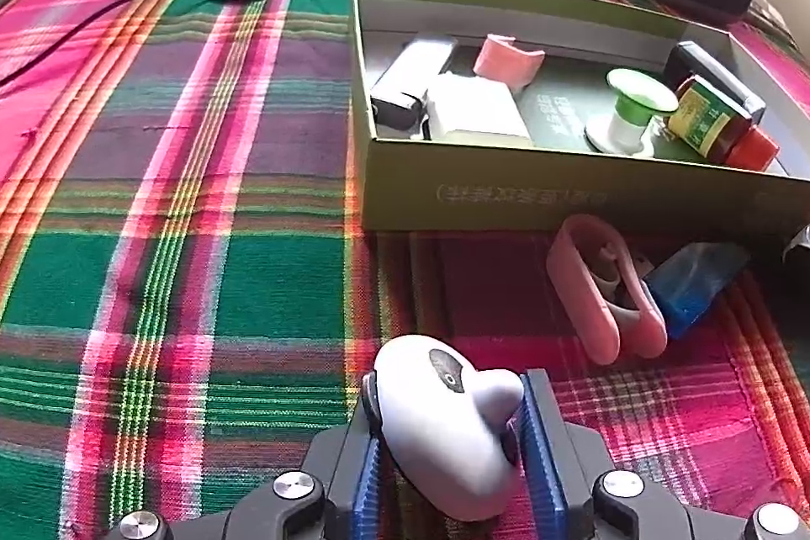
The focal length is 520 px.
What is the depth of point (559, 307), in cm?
16.1
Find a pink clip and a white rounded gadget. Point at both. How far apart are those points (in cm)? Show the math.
Pink clip: at (590, 262), depth: about 15.7 cm
White rounded gadget: at (445, 415), depth: about 10.0 cm
Gap in the image plane: about 5.3 cm
Depth gap = 15.7 - 10.0 = 5.7 cm
Distance = sqrt(gap in the image plane^2 + depth gap^2) = sqrt(5.3^2 + 5.7^2) = 7.8 cm
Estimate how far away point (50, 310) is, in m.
0.12
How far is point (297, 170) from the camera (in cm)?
17.8
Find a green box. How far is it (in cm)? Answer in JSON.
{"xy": [412, 183], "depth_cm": 15.0}
